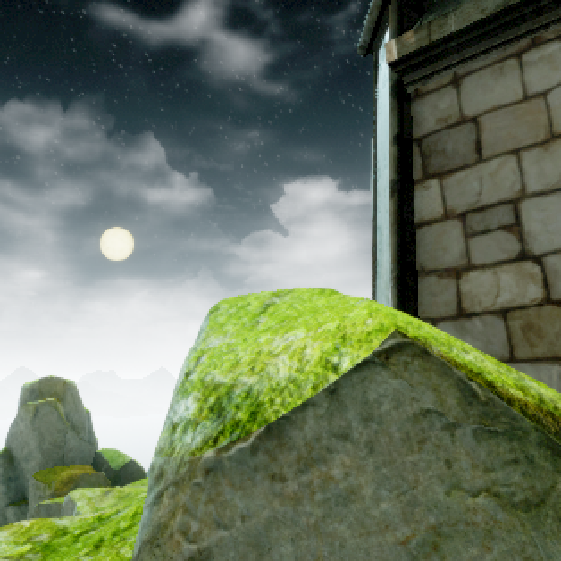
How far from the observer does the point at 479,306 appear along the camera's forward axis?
163 inches

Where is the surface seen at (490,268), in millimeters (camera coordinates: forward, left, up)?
(4120, -1415, 103)

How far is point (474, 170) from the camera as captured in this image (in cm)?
429

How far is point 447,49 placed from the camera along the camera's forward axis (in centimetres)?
440

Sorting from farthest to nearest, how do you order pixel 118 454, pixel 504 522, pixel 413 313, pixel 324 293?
pixel 118 454, pixel 413 313, pixel 324 293, pixel 504 522

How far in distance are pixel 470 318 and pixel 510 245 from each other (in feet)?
1.86

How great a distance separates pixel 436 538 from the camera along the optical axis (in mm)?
1611

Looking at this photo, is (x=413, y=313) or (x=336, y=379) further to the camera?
(x=413, y=313)

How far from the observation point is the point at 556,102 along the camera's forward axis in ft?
13.0

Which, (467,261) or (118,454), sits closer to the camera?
(467,261)

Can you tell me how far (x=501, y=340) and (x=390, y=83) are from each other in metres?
2.21

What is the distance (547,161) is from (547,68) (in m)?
0.67

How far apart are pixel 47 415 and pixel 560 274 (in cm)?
2299

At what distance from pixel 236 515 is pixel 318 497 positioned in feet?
0.76

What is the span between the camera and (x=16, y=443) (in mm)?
22987

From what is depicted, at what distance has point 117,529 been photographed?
2.64m

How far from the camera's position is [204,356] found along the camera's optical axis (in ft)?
7.62

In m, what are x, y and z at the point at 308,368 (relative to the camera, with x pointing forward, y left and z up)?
(1.88, -0.08, -0.27)

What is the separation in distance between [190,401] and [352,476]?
63 cm

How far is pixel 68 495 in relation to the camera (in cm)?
1830

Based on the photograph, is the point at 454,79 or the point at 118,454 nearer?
the point at 454,79

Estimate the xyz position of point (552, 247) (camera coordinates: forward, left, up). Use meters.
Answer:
(3.87, -1.72, 0.23)

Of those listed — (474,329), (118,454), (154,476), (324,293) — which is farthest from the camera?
(118,454)
